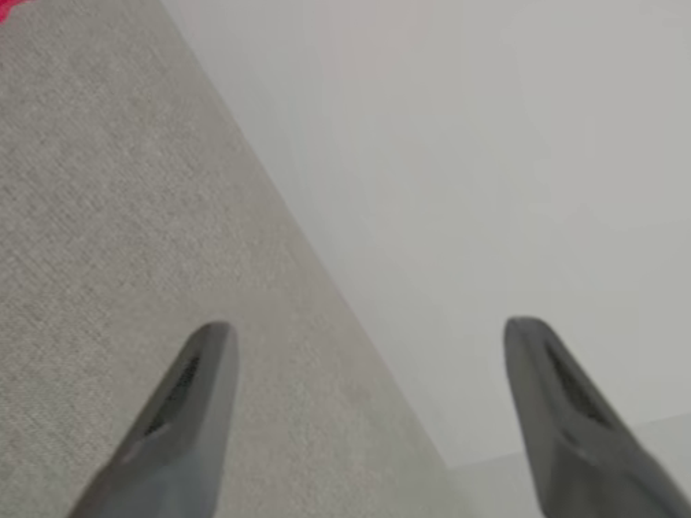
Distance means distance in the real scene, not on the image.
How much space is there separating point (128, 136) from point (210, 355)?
0.708 feet

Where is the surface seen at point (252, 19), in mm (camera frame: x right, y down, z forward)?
(-74, -189, 531)

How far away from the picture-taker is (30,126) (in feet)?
0.776

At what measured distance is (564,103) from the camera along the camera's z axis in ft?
1.755

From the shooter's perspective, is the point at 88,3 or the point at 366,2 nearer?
the point at 88,3

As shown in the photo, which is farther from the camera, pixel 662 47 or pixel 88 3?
pixel 662 47

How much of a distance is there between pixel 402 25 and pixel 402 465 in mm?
327

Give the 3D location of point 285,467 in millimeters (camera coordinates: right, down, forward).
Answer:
(-27, 95, 307)

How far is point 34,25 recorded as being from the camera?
0.847 ft

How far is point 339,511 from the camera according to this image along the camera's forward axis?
34.0cm

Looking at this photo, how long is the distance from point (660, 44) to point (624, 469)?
513mm

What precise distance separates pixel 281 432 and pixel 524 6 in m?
0.367

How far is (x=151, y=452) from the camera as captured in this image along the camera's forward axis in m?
0.079

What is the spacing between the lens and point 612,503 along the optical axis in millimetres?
70

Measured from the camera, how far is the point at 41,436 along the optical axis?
199 mm

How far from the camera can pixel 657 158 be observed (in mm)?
551

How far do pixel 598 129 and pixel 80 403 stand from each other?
46.4 cm

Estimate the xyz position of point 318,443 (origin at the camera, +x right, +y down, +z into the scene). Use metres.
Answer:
(-0.014, 0.094, 0.344)

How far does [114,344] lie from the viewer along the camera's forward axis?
0.236 meters

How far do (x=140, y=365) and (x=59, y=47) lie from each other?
0.428 ft
